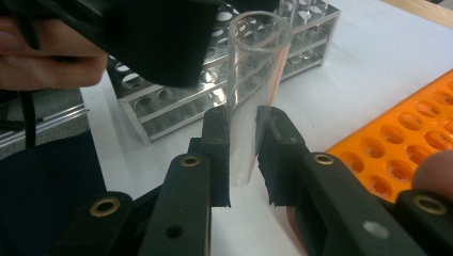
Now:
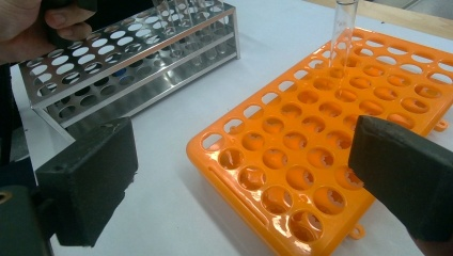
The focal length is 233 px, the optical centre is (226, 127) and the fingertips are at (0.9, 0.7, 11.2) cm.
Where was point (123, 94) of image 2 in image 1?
[209, 93]
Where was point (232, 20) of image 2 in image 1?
[331, 25]
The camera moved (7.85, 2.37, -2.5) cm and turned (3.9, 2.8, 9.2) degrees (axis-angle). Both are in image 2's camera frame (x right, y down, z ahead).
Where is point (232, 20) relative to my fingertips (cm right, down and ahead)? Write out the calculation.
In image 1: (331, 25)
Lens distortion: small
Corrected for the turn = (331, 25) rotated by (-3.9, -2.8, -9.2) degrees = (299, 31)
Disparity in x = 299 - 232 = 67 px
Pixels from centre = 299 - 226 = 73 px
Depth = (focal length * move right - pixels from centre * move ahead) / disparity = (233 * 7.85 - 73 * (-2.5)) / 67 = (1829.05 - (-182.5)) / 67 = 2011.55 / 67 = 30.0 cm
Right of the camera = (x - centre x) * depth / focal length = (232 - 226) * 30.0 / 233 = 0.8 cm
Down from the camera = (y - centre y) * depth / focal length = (20 - 127) * 30.0 / 233 = -13.8 cm
From the fingertips = (right, down, depth) - fingertips = (0.8, -13.8, 30.0) - (0.9, 0.7, 11.2) = (-0.1, -14.5, 18.8) cm
If I closed now, would that point be between the fingertips? no
